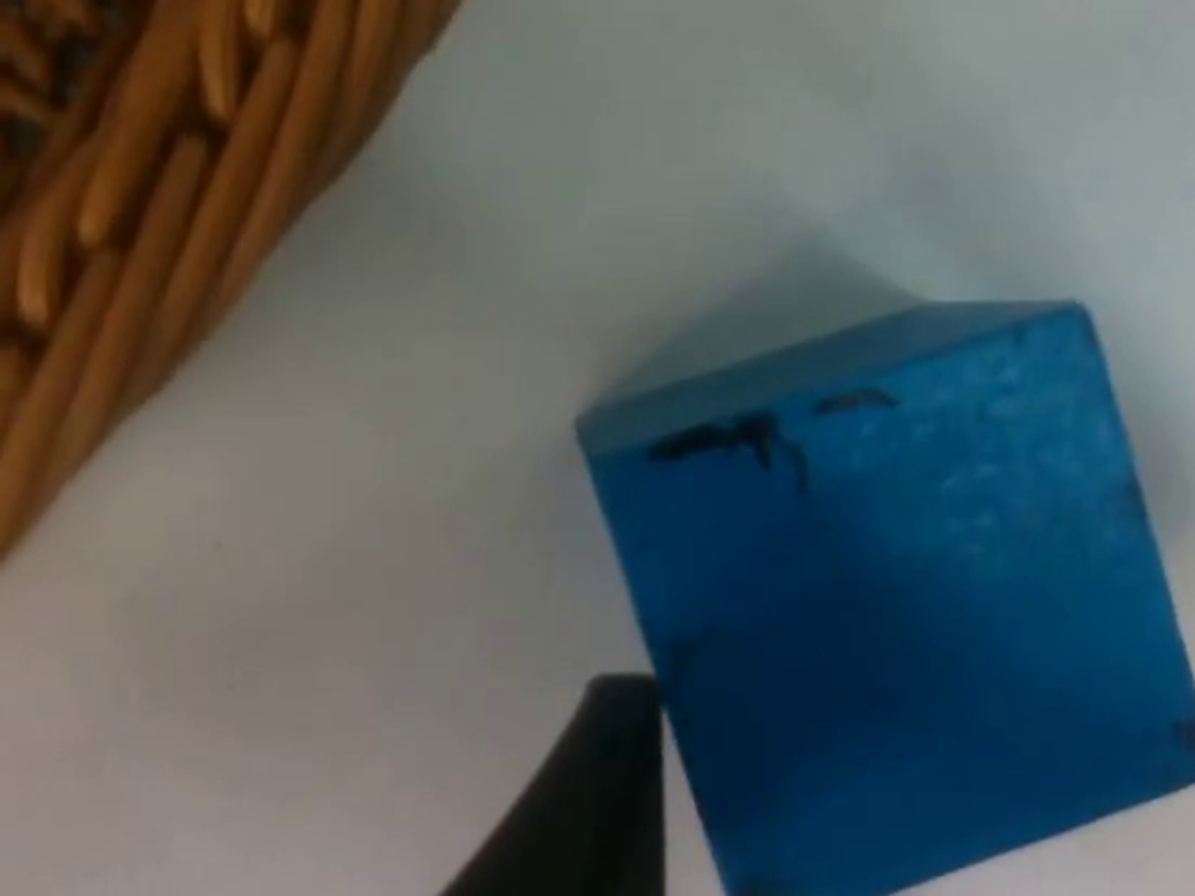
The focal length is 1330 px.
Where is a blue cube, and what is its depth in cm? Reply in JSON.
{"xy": [898, 606], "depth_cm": 12.6}
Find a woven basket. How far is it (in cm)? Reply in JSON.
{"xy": [196, 135], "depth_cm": 10.3}
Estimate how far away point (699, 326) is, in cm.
17.2
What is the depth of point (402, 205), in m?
0.17
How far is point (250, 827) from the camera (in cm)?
16.9
